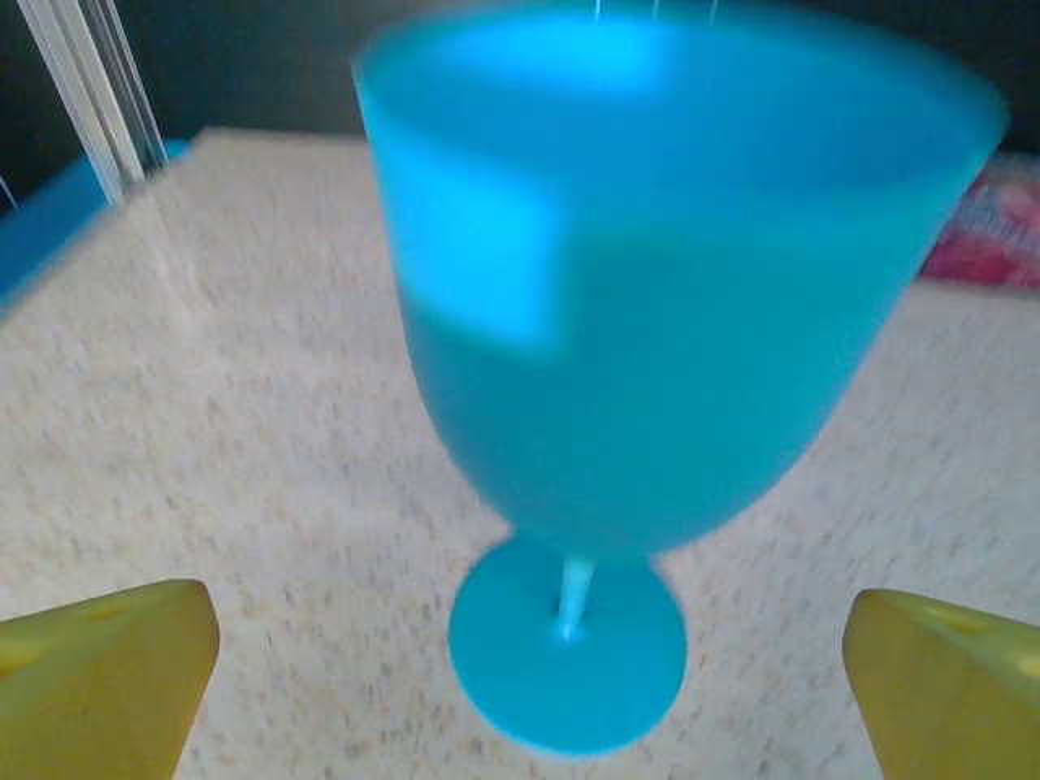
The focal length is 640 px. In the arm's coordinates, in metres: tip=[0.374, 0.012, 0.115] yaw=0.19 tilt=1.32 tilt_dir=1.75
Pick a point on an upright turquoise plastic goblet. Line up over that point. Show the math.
Upright turquoise plastic goblet: at (650, 325)
Going straight down, the gripper lands: below the picture
Gap right in the picture: about 0.010 m
Gap up in the picture: about 0.006 m
Picture right, in the arm's axes = (cos(yaw), sin(yaw)) = (cos(0.19), sin(0.19)) = (0.982, 0.189)
Picture up, in the arm's axes = (-sin(yaw), cos(yaw)) = (-0.189, 0.982)
Move = gap right * picture right + gap up * picture up = 0.010 * (0.982, 0.189) + 0.006 * (-0.189, 0.982) = (0.009, 0.008) m
Target = tip + move = (0.374, 0.012) + (0.009, 0.008) = (0.383, 0.020) m
Length of the move = sqrt(0.009^2 + 0.008^2) = 0.012 m
Lined up before the move (within 0.02 m)? 0.012 < 0.02, so yes
